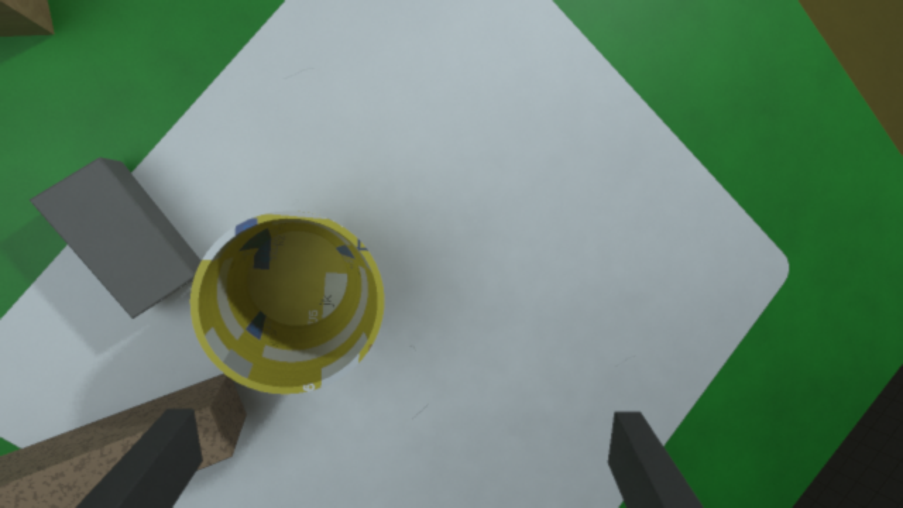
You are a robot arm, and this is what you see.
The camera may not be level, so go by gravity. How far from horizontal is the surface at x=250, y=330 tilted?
80 degrees
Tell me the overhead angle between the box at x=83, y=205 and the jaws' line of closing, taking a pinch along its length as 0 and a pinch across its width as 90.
56 degrees
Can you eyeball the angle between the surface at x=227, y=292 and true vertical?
9 degrees
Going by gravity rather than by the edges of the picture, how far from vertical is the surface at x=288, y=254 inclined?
90 degrees
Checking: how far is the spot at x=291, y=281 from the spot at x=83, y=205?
4 inches
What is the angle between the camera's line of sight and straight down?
16 degrees
